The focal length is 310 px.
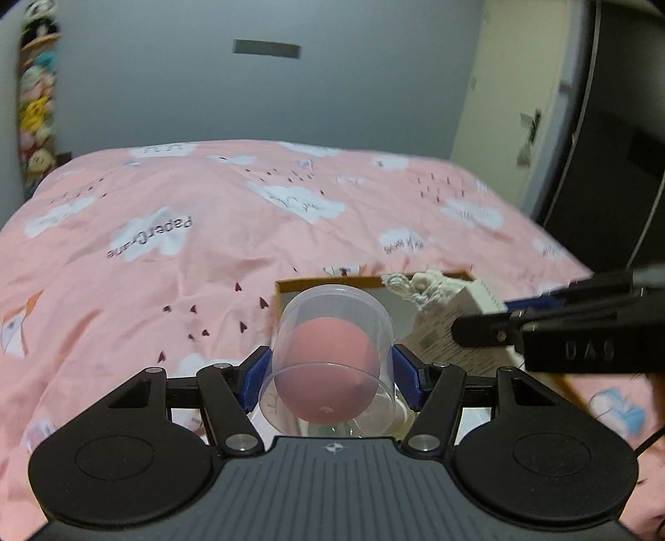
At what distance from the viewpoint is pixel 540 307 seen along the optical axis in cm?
14.4

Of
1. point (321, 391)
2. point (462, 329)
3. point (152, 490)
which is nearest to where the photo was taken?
point (152, 490)

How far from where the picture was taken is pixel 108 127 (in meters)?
1.37

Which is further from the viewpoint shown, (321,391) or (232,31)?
(232,31)

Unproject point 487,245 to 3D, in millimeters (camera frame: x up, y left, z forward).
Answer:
(84, -387, 713)

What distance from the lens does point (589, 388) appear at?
0.830 feet

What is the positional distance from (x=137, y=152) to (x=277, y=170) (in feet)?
1.84

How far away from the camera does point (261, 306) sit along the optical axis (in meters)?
0.35

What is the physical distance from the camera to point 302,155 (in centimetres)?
105.9

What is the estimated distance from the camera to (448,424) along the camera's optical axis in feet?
0.21

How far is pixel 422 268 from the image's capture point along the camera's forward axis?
550 millimetres

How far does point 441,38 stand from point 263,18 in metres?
1.35

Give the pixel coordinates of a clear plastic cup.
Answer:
(331,354)

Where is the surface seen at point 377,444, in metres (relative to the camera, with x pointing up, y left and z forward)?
(-0.036, -0.009, 0.060)

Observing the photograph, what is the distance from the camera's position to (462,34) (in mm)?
1778

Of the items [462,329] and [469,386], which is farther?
[462,329]

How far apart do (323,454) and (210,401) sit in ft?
0.12

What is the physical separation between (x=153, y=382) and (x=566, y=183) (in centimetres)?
231.4
